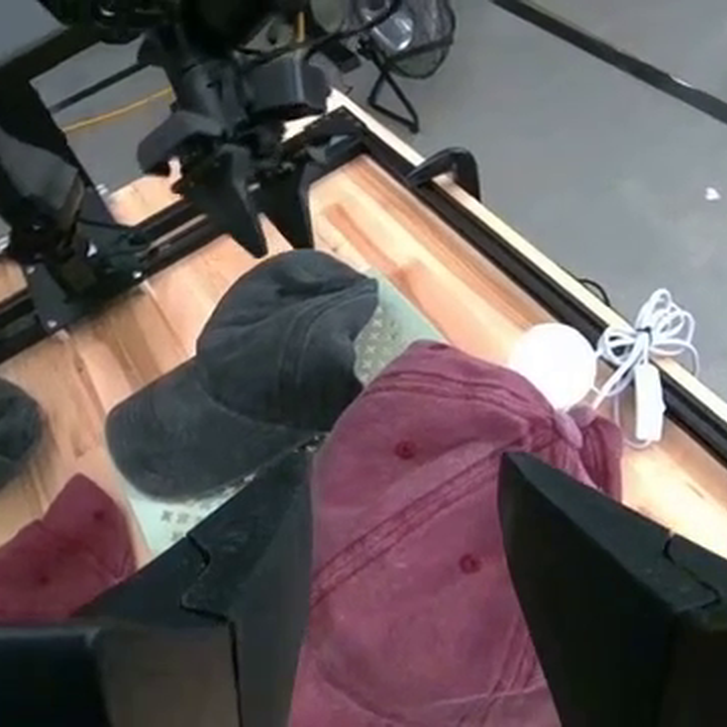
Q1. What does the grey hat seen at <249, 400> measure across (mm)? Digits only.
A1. 98

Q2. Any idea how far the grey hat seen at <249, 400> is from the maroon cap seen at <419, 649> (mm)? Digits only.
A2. 206

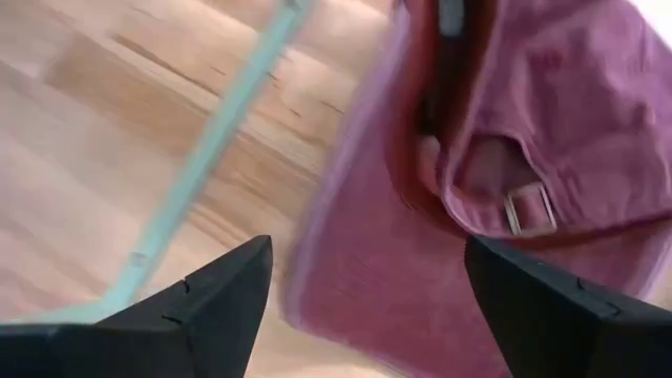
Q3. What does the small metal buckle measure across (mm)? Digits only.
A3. 21

